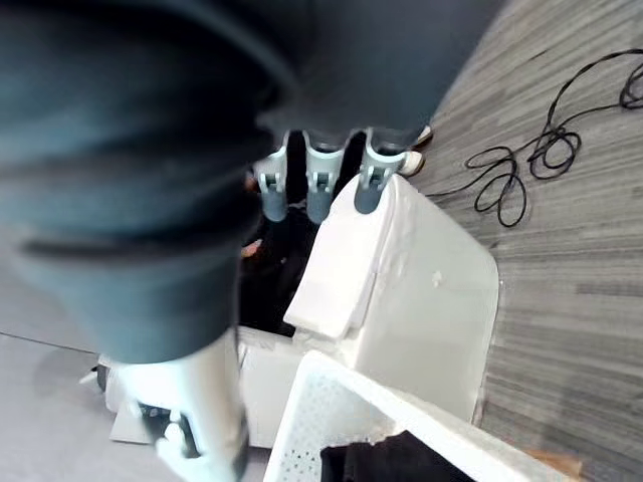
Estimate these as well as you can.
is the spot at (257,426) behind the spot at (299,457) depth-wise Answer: Yes.
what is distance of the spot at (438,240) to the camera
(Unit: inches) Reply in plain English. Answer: About 29.6 inches.
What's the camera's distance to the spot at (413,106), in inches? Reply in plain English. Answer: I'd say 2.7 inches.
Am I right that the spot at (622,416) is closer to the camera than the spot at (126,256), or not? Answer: No.
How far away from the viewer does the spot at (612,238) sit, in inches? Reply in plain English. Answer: The depth is 25.0 inches.
